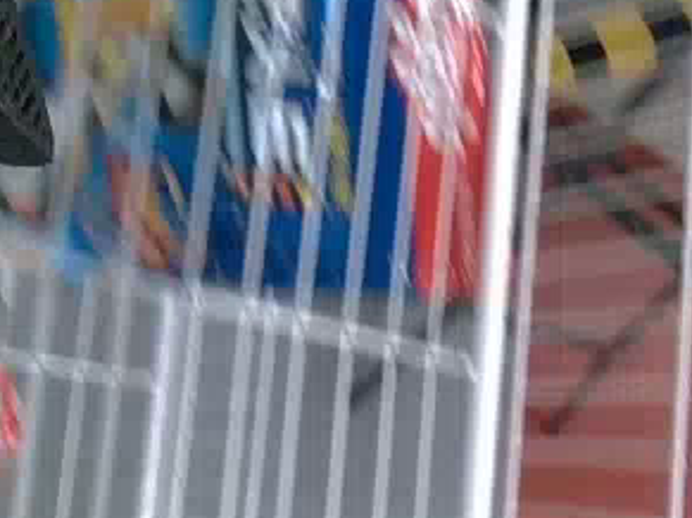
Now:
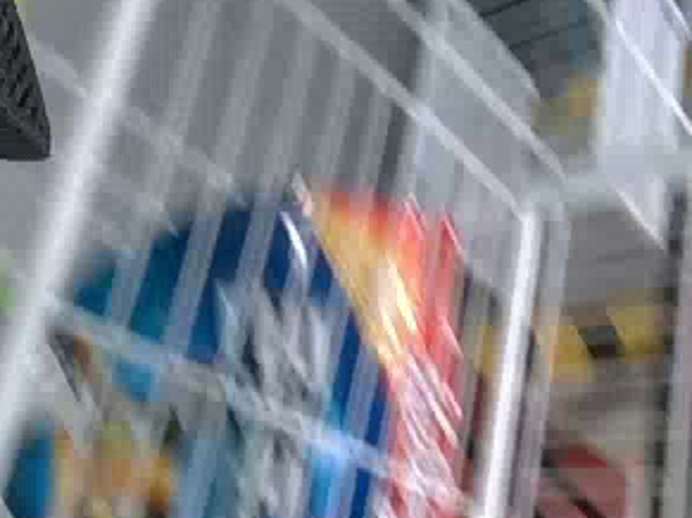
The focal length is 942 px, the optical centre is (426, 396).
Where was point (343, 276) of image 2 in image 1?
out of view
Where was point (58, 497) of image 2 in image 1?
[65, 51]
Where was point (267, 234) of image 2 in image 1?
out of view
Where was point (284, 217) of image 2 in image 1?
out of view
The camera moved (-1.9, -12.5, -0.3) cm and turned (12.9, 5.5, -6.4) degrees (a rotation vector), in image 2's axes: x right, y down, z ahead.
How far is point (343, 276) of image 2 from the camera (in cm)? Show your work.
Match in image 1: out of view, so can't triangulate
Estimated depth ≈ 42.9 cm
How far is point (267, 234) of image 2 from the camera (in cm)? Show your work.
Match in image 1: out of view, so can't triangulate
Estimated depth ≈ 42.6 cm
